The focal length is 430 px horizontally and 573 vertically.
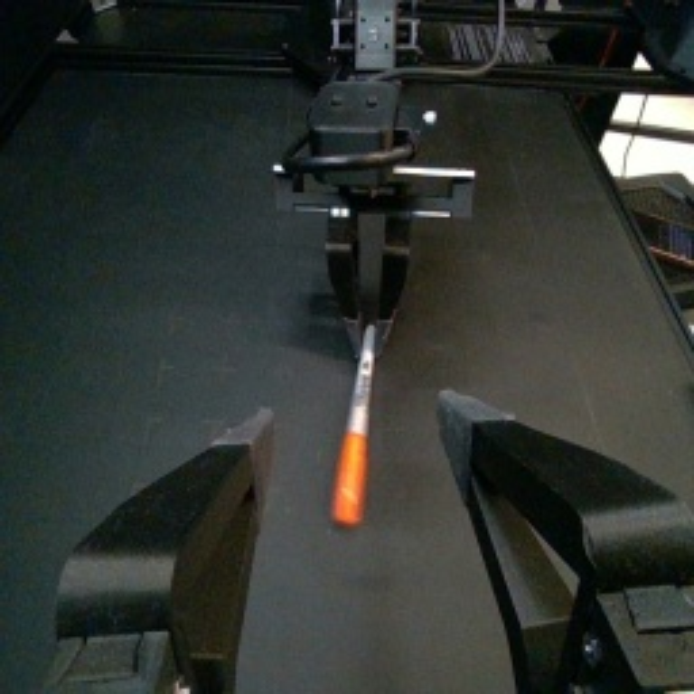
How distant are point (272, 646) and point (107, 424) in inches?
7.44

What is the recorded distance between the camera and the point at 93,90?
0.58m

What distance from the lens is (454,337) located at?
1.301 feet

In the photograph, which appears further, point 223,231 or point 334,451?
point 223,231

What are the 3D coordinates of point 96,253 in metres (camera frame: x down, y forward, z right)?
(-0.076, 0.431, -0.256)

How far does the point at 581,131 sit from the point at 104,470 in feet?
2.12

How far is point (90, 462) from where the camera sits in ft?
1.06

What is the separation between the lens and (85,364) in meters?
0.37

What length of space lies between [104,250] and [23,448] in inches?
6.76

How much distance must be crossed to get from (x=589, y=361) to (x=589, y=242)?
135mm

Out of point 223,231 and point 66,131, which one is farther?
point 66,131

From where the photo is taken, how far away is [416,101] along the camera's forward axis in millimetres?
598

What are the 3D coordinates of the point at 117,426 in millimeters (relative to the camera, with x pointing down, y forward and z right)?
(45, 339, -184)

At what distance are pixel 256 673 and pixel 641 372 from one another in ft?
1.23

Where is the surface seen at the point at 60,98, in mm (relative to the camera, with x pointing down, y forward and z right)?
(-257, 568, -386)

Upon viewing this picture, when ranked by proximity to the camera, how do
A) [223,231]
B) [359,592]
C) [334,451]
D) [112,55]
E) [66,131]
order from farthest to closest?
[112,55], [66,131], [223,231], [334,451], [359,592]

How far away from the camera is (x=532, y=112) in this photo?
1.966 ft

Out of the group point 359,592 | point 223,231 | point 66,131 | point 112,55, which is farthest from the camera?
point 112,55

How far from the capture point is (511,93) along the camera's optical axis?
0.62 metres

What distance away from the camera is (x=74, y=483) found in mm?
316

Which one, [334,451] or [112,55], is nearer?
[334,451]

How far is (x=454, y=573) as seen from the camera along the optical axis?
296 millimetres

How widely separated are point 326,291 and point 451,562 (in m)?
0.22
